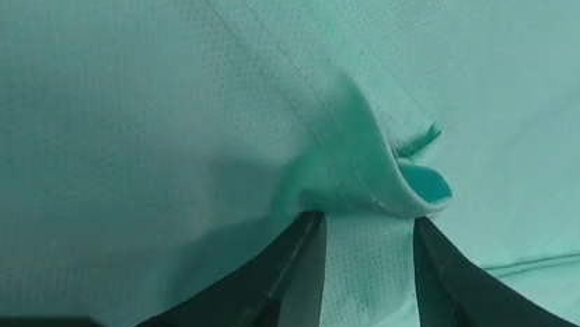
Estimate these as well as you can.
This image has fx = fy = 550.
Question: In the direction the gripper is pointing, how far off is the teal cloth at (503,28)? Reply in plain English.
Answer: The fingertips would draw level with the teal cloth after a forward move of 2.6 inches.

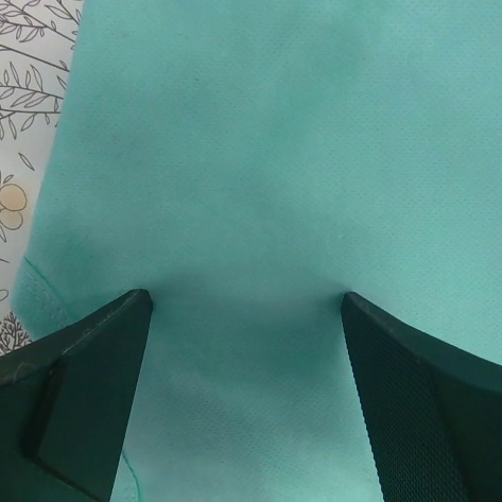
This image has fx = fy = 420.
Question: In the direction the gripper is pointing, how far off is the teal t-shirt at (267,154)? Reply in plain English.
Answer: The fingertips would draw level with the teal t-shirt after a forward move of 1.3 inches.

